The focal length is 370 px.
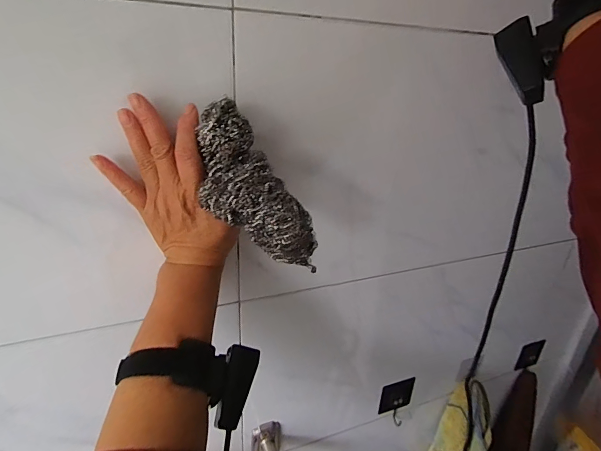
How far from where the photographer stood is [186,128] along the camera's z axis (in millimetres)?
297

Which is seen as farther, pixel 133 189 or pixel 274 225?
pixel 133 189

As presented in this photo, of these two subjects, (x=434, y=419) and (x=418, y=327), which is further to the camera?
(x=434, y=419)

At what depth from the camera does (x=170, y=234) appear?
1.103ft

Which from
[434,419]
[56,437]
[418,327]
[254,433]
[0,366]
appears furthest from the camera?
[434,419]

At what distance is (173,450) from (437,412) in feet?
2.040

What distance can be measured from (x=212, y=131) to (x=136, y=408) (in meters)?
0.215

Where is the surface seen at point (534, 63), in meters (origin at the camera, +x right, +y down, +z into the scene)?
(0.200, -0.139, 0.315)

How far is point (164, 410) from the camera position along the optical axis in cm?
26.7

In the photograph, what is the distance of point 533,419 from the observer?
2.490ft

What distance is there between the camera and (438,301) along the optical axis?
58.7 cm

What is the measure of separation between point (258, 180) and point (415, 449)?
0.690m

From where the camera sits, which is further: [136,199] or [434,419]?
[434,419]

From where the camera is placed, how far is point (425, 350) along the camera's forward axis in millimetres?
629

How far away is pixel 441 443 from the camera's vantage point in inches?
28.04

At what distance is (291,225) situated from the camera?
28.2 cm

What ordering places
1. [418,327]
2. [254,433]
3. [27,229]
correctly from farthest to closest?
[27,229], [418,327], [254,433]

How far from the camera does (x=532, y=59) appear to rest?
1.034 feet

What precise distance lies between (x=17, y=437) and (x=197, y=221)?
12.91 inches

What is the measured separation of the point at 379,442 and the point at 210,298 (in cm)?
53.1

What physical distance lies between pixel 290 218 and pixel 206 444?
19.5 cm

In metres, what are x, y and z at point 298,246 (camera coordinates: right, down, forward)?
(-0.002, 0.017, 0.290)

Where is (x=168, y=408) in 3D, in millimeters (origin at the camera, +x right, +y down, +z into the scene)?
(-96, 134, 269)
